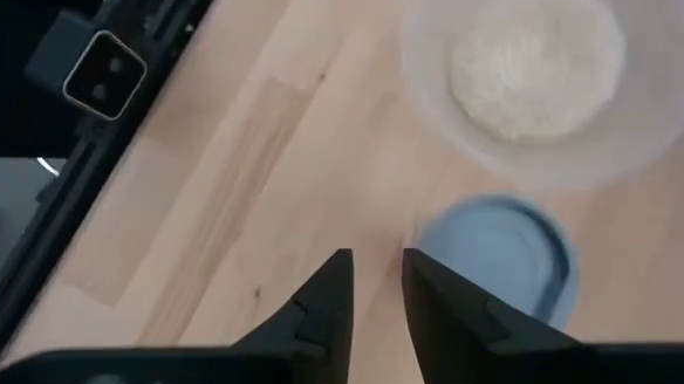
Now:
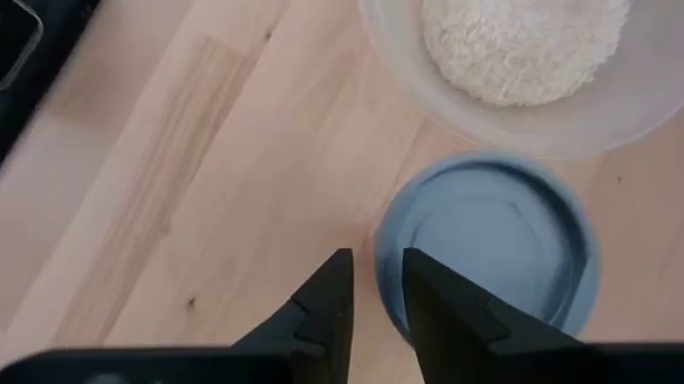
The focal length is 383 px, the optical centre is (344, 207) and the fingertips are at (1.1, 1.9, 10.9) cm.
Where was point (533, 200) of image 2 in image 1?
[534, 231]
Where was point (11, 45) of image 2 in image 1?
[127, 87]
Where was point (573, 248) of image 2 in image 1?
[560, 269]
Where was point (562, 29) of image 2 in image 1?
[566, 80]
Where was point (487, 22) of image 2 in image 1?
[504, 72]
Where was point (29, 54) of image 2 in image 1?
[136, 90]
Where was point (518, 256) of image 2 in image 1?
[519, 269]
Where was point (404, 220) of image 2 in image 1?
[435, 243]
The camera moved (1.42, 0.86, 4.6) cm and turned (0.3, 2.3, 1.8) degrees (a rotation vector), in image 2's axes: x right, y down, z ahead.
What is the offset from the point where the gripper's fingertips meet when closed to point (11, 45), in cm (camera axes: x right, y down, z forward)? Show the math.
Match in image 1: (127, 87)
Lens distortion: small
Corrected for the turn = (127, 87) rotated by (-0.3, -2.3, -1.8) degrees = (103, 94)
Disparity in x = 103 - 11 = 92 px
Pixels from centre = 103 - 344 = -241 px
Depth = (focal length * move right - pixels from centre * move ahead) / disparity = (383 * 1.42 - (-241) * 4.6) / 92 = (543.86 - (-1108.6)) / 92 = 1652.46 / 92 = 18.0 cm
Right of the camera ~ -15.8 cm
Down from the camera ~ -7.7 cm
From the fingertips = (right, down, depth) - fingertips = (-15.8, -7.7, 18.0) - (1.1, 1.9, 10.9) = (-16.9, -9.6, 7.1) cm
Between the fingers? no
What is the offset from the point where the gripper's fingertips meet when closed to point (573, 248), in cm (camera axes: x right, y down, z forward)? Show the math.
Match in image 1: (560, 269)
Lens distortion: small
Corrected for the turn = (560, 269) rotated by (-0.3, -2.3, -1.8) degrees = (542, 263)
Disparity in x = 542 - 573 = -31 px
Pixels from centre = 542 - 344 = 198 px
Depth = (focal length * move right - pixels from centre * move ahead) / disparity = (383 * 1.42 - 198 * 4.6) / (-31) = (543.86 - 910.8) / (-31) = -366.94 / (-31) = 11.8 cm
Right of the camera = (x - centre x) * depth / focal length = (573 - 344) * 11.8 / 383 = 7.1 cm
Down from the camera = (y - centre y) * depth / focal length = (248 - 207) * 11.8 / 383 = 1.3 cm
From the fingertips = (right, down, depth) - fingertips = (7.1, 1.3, 11.8) - (1.1, 1.9, 10.9) = (6.0, -0.6, 0.9) cm
Between the fingers? no
